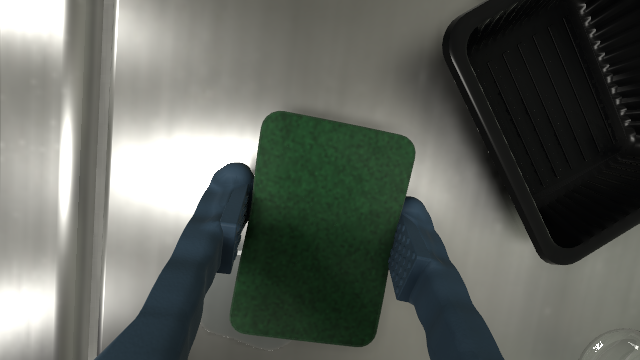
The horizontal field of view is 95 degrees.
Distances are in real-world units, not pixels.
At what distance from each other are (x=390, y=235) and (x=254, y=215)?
0.187 ft

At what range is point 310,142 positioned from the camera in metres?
0.118

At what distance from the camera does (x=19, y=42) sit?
15.1cm

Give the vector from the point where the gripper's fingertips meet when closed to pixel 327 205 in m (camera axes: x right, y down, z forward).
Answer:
(0.003, -0.003, -0.014)

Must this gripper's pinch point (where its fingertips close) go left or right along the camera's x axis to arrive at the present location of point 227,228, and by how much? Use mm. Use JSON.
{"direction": "left", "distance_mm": 30}

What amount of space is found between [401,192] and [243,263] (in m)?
0.071

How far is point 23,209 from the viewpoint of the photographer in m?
0.161

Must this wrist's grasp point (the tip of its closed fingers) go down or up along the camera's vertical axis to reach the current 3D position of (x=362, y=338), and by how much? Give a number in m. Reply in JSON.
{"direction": "down", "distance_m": 0.056}

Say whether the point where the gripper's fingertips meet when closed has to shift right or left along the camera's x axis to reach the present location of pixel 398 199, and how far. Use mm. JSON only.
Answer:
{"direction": "right", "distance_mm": 32}

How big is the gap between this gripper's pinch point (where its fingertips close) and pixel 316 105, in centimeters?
6.3

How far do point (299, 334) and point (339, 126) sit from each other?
3.52 inches

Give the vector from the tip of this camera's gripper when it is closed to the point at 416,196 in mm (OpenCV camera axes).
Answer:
(57, -4, 42)

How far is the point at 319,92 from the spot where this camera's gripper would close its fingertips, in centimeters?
6.9

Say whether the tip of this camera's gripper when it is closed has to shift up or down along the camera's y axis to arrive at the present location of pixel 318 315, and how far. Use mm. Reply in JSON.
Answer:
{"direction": "down", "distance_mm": 44}

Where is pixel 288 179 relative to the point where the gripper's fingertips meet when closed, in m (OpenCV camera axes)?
(-0.013, -0.014, -0.016)

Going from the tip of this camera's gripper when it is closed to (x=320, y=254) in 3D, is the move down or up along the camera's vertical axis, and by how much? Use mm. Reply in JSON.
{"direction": "down", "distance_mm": 18}

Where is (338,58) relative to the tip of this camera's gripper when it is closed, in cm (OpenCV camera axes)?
(1.0, -8.1, 2.9)

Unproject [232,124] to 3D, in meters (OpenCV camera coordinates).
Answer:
(-0.048, -0.030, 0.162)

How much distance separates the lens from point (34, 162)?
159 millimetres

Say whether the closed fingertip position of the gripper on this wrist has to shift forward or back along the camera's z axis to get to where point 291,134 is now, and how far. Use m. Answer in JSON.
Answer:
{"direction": "back", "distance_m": 0.018}
